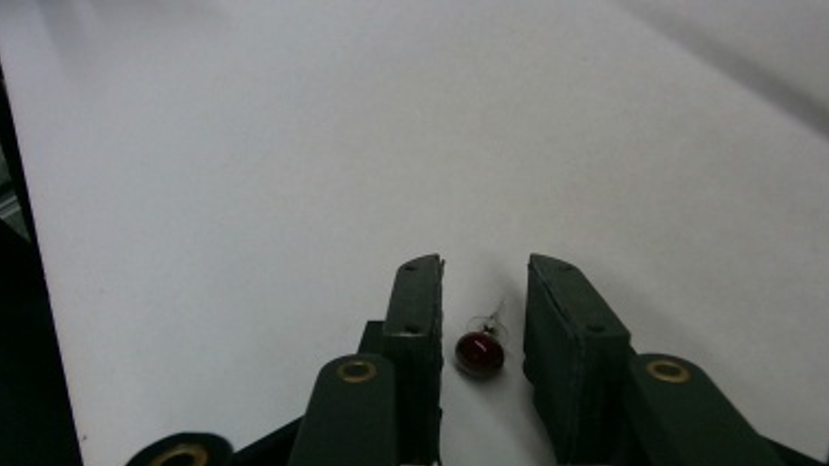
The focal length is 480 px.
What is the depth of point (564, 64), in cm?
15.5
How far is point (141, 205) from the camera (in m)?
0.156
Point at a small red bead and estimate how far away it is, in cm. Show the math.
Location: (480, 354)
Edges: (456, 353), (502, 353)
Size in the image = 502 - 456 = 46 px
Physical size ≈ 1.0 cm
Distance from the camera = focal length * physical size / size in the image = 480 * 1.0 / 46 = 10.4 cm
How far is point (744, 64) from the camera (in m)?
0.143
